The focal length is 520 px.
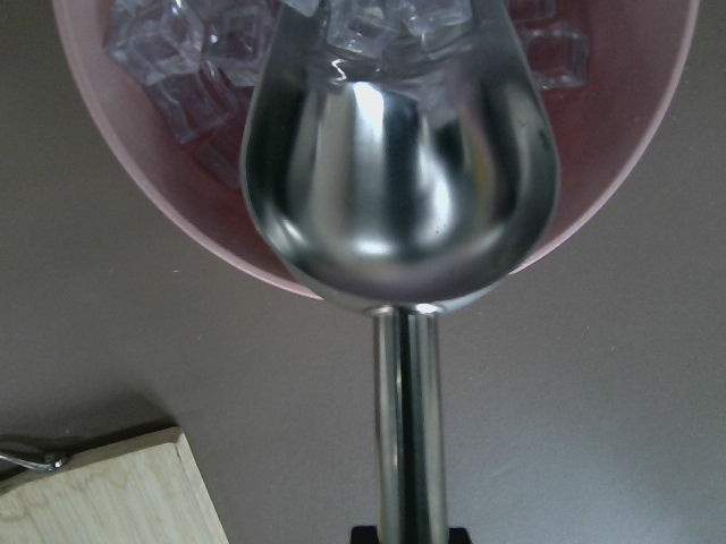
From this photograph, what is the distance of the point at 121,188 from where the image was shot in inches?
10.04

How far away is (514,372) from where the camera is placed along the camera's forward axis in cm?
31.2

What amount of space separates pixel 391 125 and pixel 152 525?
0.26 metres

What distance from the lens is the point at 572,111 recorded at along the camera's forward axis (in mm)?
224

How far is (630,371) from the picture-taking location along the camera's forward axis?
0.32 m

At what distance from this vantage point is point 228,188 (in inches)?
8.23

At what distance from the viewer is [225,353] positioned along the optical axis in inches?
11.20

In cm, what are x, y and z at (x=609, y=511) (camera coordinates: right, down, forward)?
(16.5, 16.2, 35.1)

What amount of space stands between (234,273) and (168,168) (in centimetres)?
10.0

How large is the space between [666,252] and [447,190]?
228mm

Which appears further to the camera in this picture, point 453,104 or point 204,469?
point 204,469

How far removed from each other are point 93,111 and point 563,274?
0.25 meters

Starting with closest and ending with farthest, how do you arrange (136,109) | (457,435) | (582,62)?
(136,109) < (582,62) < (457,435)

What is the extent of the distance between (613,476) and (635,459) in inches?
0.73

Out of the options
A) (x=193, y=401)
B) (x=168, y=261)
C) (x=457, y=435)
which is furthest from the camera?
(x=457, y=435)

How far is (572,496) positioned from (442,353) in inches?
5.59

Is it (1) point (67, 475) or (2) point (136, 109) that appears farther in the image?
(1) point (67, 475)

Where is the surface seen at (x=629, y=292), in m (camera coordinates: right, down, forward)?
(0.156, 0.013, 0.308)

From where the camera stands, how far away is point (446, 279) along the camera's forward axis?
0.424 feet

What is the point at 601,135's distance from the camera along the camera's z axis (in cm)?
20.5

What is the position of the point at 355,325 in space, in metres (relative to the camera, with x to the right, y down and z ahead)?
(-0.005, 0.031, 0.290)

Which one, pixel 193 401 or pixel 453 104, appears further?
pixel 193 401

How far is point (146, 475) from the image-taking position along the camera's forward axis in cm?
28.0
